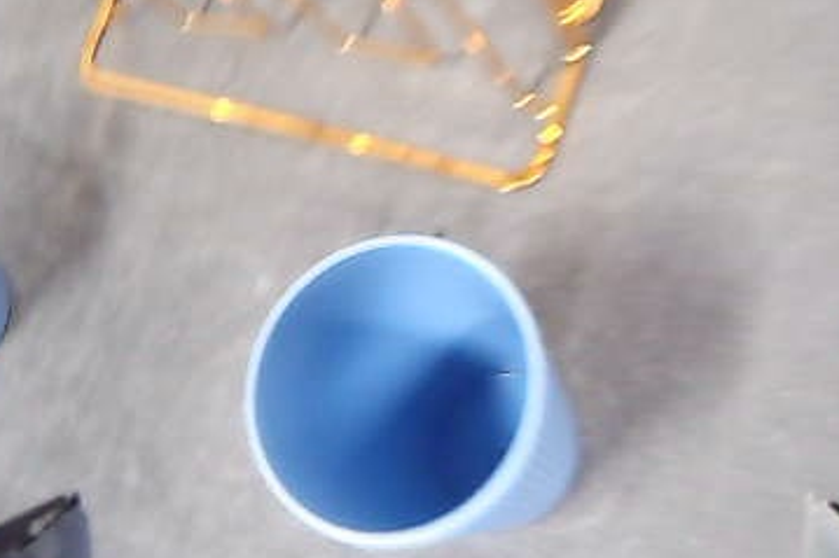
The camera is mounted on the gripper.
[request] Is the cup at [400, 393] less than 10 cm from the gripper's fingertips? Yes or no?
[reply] no
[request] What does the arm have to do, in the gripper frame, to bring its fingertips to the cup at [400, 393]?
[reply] 2.3 cm to the left, 7.6 cm down, 20.1 cm forward
